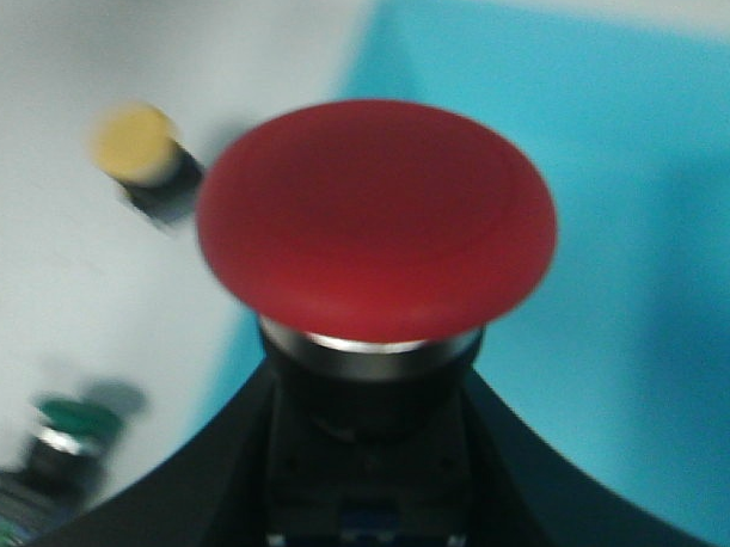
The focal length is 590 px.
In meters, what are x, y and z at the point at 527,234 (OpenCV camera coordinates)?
(0.018, -0.004, 0.065)

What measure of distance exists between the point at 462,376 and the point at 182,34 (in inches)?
14.28

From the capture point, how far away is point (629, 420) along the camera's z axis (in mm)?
282

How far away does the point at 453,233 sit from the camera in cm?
6.3

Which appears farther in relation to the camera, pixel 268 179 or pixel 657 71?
pixel 657 71

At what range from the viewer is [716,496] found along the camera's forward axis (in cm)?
27.0

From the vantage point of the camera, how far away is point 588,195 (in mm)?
322

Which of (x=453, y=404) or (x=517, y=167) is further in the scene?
(x=453, y=404)

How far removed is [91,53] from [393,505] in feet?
1.262

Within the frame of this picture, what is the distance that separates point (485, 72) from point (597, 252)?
0.110 meters

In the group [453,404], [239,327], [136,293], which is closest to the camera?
[453,404]

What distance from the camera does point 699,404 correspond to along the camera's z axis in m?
0.283

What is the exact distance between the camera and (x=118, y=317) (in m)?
0.318

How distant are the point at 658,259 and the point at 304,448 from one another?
0.915ft

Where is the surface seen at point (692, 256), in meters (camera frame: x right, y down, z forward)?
(0.169, -0.009, 0.306)

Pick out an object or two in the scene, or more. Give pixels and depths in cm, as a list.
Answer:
- red button (378, 220): 6.4 cm

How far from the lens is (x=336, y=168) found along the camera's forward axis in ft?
0.231

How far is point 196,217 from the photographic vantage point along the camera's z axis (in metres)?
0.069
